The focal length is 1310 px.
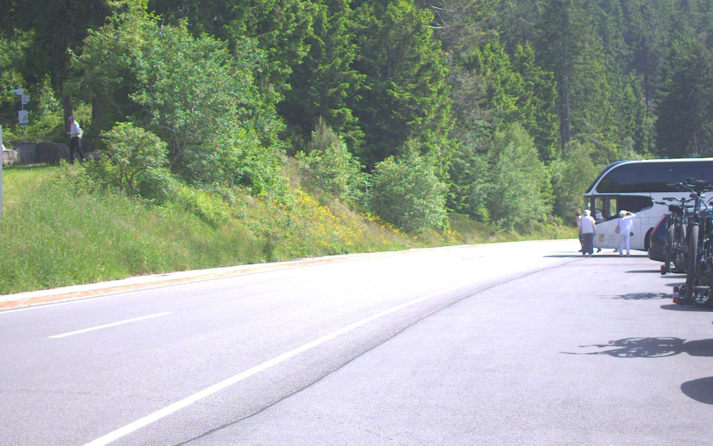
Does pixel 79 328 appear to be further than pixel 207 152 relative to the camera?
No

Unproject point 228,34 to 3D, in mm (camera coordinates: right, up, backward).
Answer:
(-5293, 7753, -54127)

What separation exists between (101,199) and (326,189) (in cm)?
2307

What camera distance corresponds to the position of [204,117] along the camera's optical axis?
44.5 m

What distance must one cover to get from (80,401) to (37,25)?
5215 cm

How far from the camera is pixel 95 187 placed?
3901 cm

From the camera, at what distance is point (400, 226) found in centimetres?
6413

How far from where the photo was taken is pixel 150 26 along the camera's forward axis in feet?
148

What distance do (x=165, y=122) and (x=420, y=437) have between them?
3696 cm

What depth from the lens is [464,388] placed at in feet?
34.7

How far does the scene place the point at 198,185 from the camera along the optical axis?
4462 cm

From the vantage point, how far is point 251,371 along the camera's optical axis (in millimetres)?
12027

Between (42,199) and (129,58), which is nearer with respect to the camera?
(42,199)

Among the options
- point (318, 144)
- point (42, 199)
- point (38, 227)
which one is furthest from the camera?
point (318, 144)

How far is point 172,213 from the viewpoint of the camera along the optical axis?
4038 cm

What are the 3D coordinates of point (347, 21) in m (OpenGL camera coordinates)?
(-0.52, 11.12, -72.66)

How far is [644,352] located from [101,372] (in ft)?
17.3

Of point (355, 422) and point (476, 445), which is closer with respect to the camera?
point (476, 445)

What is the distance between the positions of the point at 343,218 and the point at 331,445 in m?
48.2

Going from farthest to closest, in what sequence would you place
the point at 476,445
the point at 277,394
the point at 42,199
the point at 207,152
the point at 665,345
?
1. the point at 207,152
2. the point at 42,199
3. the point at 665,345
4. the point at 277,394
5. the point at 476,445

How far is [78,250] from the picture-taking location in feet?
102

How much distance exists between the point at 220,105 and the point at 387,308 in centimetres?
2684

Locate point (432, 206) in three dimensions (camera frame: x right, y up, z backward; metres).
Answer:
(3.85, 0.83, -65.95)
